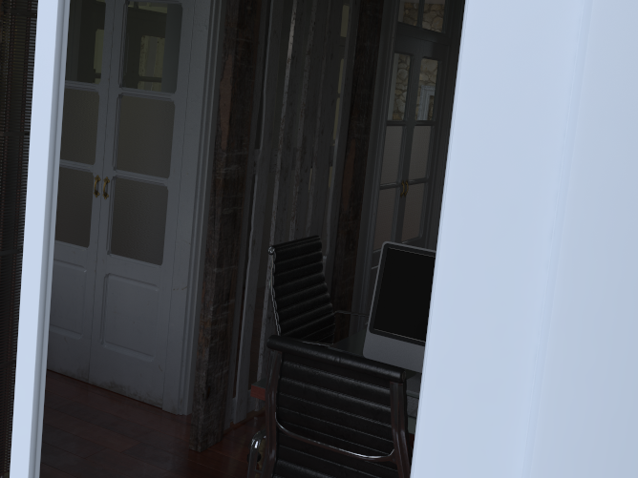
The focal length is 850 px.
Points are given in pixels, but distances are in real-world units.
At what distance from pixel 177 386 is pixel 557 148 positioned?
4.16 m

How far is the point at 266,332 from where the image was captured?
4419 millimetres

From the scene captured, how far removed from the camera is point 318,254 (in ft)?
13.2

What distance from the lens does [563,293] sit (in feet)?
1.11

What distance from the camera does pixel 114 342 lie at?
180 inches

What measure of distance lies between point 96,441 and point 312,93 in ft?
6.56

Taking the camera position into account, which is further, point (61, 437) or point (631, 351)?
point (61, 437)

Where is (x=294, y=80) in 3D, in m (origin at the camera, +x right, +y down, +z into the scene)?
(-0.12, -0.80, 4.20)

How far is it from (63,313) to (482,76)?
4.63 meters

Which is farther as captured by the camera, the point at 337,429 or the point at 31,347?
the point at 337,429

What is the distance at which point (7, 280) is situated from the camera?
9.43ft

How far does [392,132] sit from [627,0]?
5.13 m

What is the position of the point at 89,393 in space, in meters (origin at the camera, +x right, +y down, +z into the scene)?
(-1.21, 0.81, 4.54)

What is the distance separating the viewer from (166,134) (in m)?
4.24

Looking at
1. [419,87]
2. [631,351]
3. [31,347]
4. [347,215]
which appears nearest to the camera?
[631,351]

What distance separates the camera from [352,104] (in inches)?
190

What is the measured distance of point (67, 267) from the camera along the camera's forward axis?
467 centimetres

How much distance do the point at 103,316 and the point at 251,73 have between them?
5.37 ft

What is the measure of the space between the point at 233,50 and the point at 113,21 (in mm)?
1000

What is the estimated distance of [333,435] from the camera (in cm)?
249

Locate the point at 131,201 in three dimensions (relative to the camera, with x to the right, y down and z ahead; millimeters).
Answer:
(-975, -195, 4401)

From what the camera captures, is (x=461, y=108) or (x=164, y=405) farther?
(x=164, y=405)

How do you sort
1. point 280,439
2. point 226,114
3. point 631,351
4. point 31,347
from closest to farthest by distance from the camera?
point 631,351 < point 31,347 < point 280,439 < point 226,114
